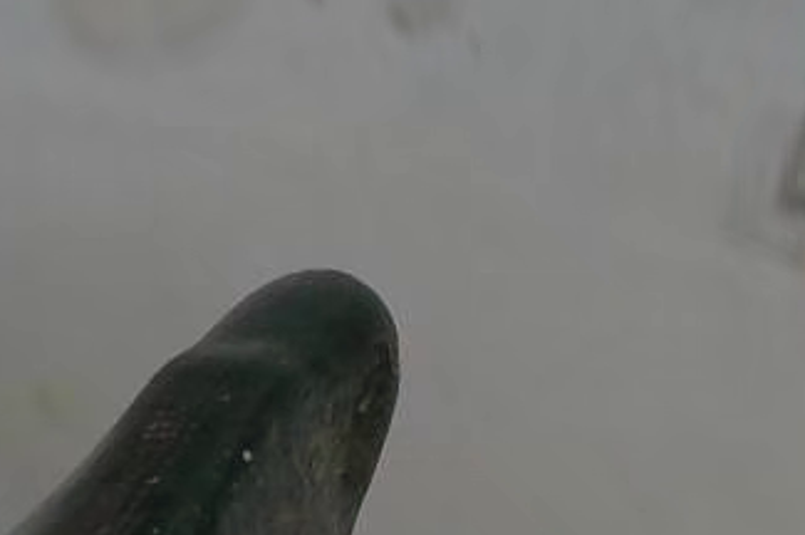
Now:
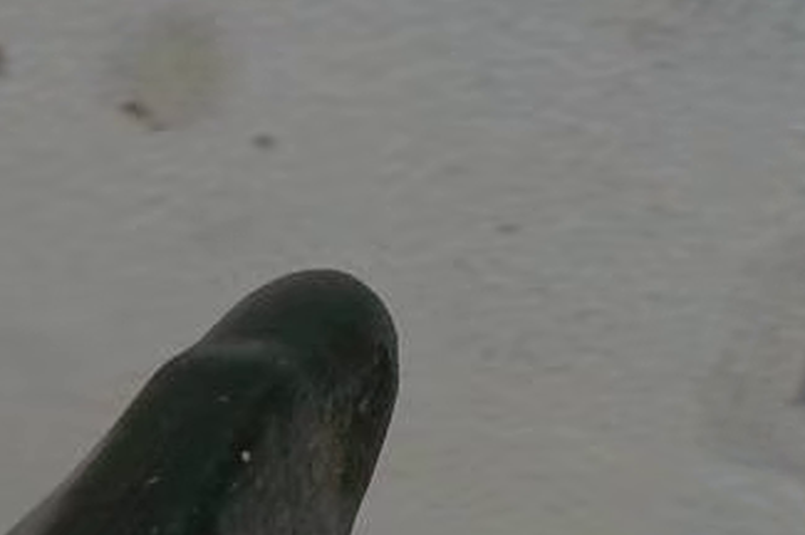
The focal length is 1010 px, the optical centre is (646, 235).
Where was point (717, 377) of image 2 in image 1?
[726, 190]
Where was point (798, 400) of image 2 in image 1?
[775, 207]
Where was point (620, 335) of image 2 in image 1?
[672, 163]
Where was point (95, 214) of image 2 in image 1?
[363, 83]
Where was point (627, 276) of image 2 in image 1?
[678, 127]
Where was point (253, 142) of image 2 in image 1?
[466, 42]
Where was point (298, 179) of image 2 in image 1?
[490, 64]
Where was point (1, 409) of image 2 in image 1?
[282, 208]
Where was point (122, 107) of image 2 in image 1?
[390, 19]
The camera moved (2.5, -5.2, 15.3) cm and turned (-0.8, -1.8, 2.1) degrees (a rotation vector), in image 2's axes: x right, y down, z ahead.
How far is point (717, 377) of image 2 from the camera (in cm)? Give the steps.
Match in image 1: (726, 190)
Lens distortion: small
With the camera's turn undone = (726, 190) rotated by (0.8, 1.8, -2.1) degrees = (756, 172)
Parallax in y = 172 − 377 = -205 px
Pixels from centre = 172 − 235 = -63 px
Depth = (focal length × move down − pixels from centre × move ahead) ÷ parallax = (1010 × (-5.2) − (-63) × 15.3) ÷ (-205) = (-5252 − (-963.9)) ÷ (-205) = -4288.1 ÷ (-205) = 20.9 cm
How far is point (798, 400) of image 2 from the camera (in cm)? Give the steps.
Match in image 1: (775, 207)
Lens distortion: small
With the camera's turn undone = (775, 207) rotated by (0.8, 1.8, -2.1) degrees = (806, 187)
Parallax in y = 187 − 400 = -213 px
Pixels from centre = 187 − 235 = -48 px
Depth = (focal length × move down − pixels from centre × move ahead) ÷ parallax = (1010 × (-5.2) − (-48) × 15.3) ÷ (-213) = (-5252 − (-734.4)) ÷ (-213) = -4517.6 ÷ (-213) = 21.2 cm
